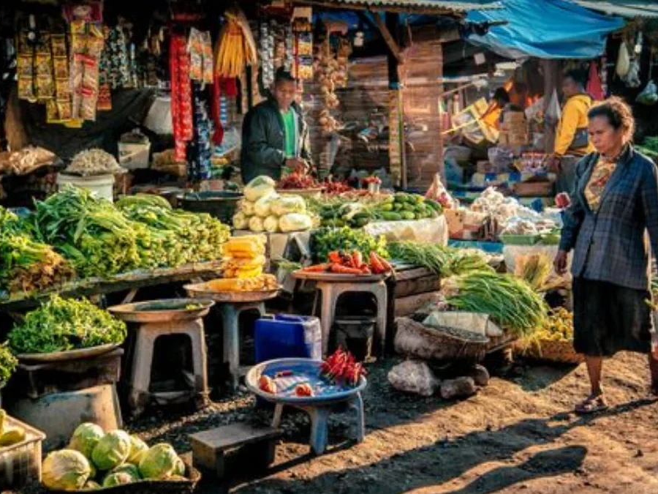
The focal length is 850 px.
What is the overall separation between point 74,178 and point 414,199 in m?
3.45

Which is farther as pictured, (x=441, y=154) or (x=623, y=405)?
(x=441, y=154)

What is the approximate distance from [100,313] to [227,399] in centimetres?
127

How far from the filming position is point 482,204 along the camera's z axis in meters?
10.7

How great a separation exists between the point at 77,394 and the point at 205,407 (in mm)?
1081

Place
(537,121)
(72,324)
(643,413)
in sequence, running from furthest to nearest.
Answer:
(537,121)
(643,413)
(72,324)

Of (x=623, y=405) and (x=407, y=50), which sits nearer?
(x=623, y=405)

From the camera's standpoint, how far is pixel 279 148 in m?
9.25

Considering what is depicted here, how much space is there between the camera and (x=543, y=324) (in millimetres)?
6899

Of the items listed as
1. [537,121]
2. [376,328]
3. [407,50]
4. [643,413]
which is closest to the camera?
[643,413]

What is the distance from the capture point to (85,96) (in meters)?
8.10

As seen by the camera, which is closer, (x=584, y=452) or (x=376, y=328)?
(x=584, y=452)

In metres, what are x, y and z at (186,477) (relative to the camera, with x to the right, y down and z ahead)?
(-0.73, 1.18, 4.34)

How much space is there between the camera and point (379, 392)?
20.7 feet

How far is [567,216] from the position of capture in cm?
599

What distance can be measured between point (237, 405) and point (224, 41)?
4779 millimetres

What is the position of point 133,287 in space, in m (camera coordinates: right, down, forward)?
(-1.39, 0.29, 6.04)

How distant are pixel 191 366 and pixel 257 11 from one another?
4.86 metres

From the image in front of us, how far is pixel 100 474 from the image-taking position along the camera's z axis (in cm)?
426

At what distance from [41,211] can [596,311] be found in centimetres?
388

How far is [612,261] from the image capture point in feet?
18.3

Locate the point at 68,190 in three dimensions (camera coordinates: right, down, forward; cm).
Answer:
(-190, -41, 617)

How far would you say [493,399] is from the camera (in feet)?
20.3
